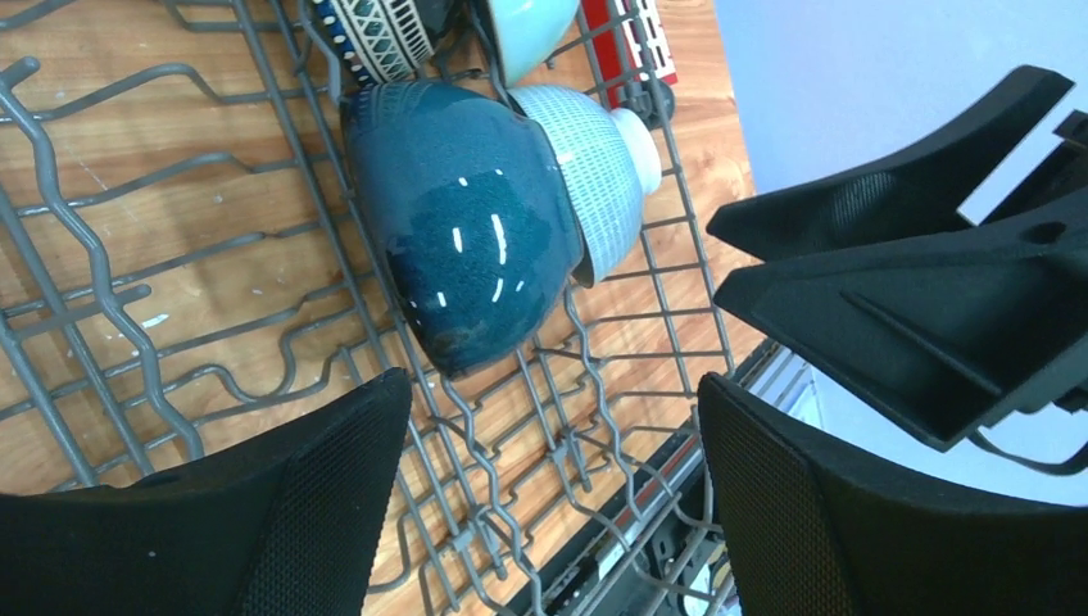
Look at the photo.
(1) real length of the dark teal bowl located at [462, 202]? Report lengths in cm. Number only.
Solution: 10.0
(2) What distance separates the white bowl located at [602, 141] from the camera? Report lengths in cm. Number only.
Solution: 25.3
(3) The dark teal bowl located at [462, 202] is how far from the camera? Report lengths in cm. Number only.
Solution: 17.8
